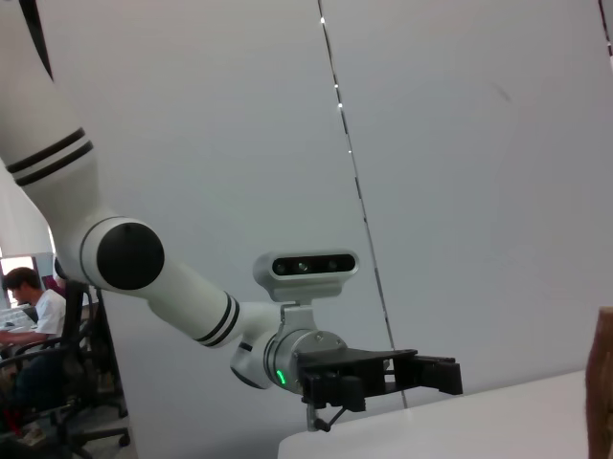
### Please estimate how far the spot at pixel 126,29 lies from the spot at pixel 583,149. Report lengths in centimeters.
About 64.3 cm apart.

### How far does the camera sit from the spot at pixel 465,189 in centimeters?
It's roughly 81.5 cm from the lens.

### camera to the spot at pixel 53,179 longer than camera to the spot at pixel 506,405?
No

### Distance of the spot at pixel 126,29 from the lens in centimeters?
Estimated at 75.7 cm.

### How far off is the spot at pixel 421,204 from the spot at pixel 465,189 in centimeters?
My estimate is 6.6 cm.

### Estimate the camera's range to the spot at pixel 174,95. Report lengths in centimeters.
Roughly 76.7 cm.

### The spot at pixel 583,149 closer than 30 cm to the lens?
No

